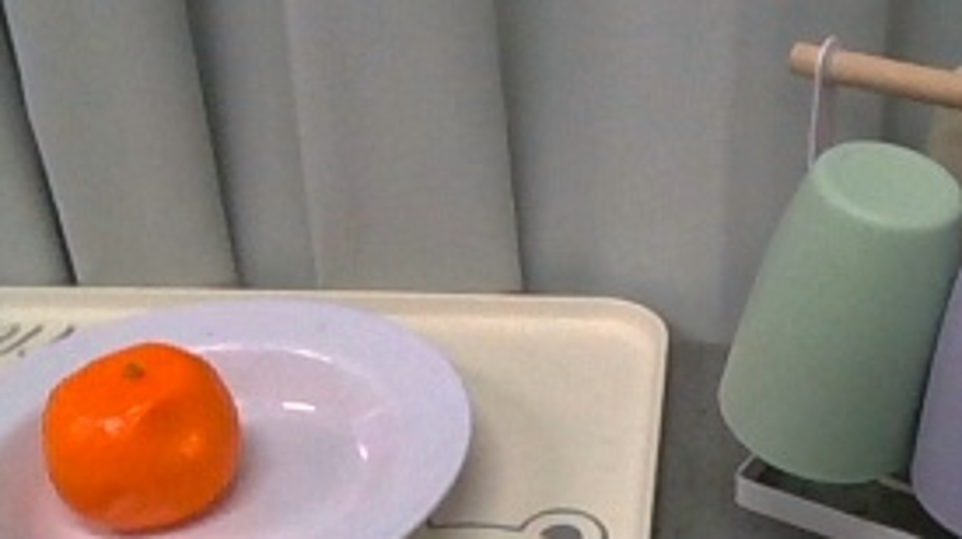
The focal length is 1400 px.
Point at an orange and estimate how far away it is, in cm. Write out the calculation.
Position in the image: (141, 428)
Endpoints: (43, 437), (239, 437)
Size in the image = 239 − 43 = 196 px
Physical size ≈ 7.3 cm
Distance from the camera = focal length × physical size / size in the image = 1400 × 7.3 / 196 = 52.1 cm
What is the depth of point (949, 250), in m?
0.462
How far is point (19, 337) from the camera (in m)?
0.693
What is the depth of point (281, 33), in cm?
64.7
